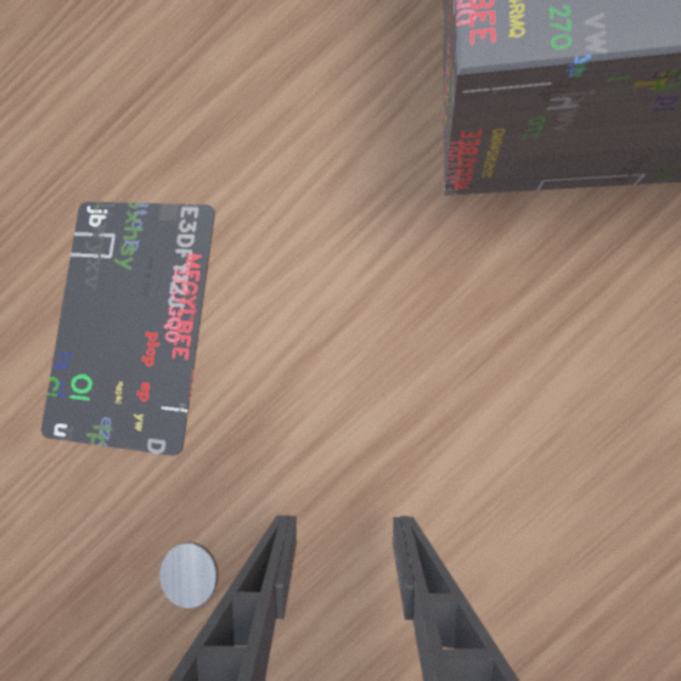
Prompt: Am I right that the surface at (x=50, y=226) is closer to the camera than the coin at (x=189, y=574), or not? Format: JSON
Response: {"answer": false}

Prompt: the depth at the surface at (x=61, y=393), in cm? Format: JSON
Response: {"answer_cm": 16}

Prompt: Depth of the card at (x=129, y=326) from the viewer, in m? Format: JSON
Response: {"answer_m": 0.16}

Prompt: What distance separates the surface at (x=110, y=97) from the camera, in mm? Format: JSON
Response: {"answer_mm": 171}

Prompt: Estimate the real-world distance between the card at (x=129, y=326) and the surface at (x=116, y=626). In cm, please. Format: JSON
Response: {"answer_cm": 10}

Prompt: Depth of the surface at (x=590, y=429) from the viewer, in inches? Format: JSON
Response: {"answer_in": 5}

